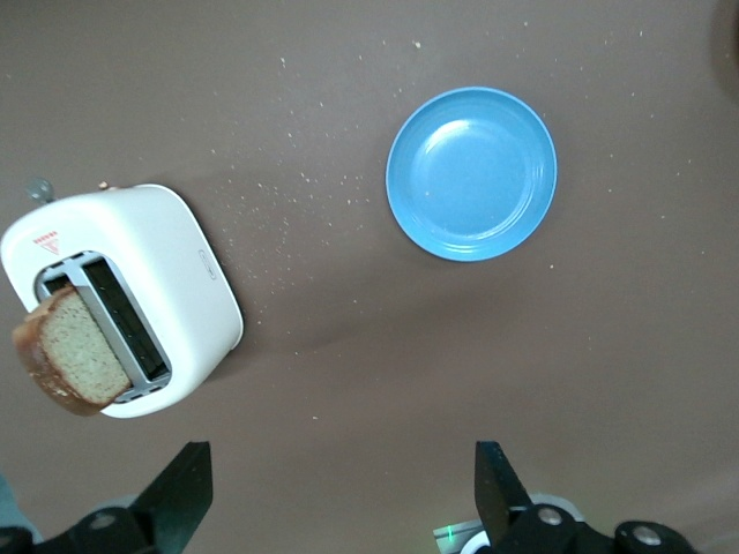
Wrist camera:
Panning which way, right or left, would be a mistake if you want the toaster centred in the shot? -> right
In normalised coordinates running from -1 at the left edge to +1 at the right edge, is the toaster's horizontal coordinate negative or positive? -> negative
